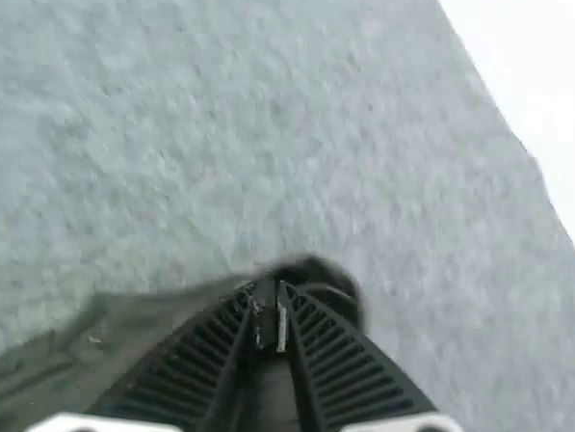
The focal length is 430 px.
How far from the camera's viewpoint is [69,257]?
0.160m

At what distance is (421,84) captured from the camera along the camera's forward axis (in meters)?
0.288

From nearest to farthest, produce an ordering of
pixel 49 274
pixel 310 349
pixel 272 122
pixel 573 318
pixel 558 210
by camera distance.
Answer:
pixel 310 349
pixel 49 274
pixel 272 122
pixel 573 318
pixel 558 210

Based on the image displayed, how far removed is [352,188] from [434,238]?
56 mm

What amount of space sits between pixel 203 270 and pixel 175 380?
9.1cm

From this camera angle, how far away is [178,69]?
0.212 metres

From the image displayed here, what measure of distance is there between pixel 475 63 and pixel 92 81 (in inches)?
10.67

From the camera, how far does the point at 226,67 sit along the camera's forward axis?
0.224 meters

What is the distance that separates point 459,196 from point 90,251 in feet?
0.670

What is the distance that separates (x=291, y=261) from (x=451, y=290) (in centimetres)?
9.4

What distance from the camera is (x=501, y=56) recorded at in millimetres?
323

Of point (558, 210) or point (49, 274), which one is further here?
point (558, 210)

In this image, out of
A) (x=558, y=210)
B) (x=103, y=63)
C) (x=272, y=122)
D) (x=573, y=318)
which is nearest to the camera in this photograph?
(x=103, y=63)

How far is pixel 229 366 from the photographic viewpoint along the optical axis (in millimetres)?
96

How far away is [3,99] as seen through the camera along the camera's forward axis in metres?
0.172

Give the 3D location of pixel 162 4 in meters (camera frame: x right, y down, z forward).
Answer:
(-0.063, -0.106, 0.223)

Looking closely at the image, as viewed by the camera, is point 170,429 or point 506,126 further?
point 506,126

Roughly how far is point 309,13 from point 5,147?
7.21 inches

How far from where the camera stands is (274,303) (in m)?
0.125

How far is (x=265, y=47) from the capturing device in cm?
24.0

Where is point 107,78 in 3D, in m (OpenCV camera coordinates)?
(-0.078, -0.060, 0.194)

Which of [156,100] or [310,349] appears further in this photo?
[156,100]

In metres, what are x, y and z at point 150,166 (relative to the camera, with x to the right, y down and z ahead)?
(-0.058, -0.021, 0.186)
